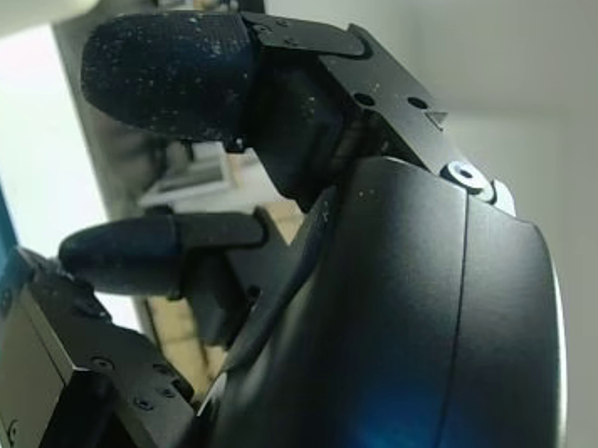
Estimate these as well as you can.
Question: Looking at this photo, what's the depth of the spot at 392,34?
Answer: Estimated at 447.5 centimeters.

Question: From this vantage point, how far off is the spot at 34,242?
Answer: Its depth is about 41.3 centimeters.

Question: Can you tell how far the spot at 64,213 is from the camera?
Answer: Approximately 49.9 centimeters.

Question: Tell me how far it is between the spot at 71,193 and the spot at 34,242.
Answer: roughly 13.0 centimeters

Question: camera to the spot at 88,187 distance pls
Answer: 59.2 centimeters from the camera.

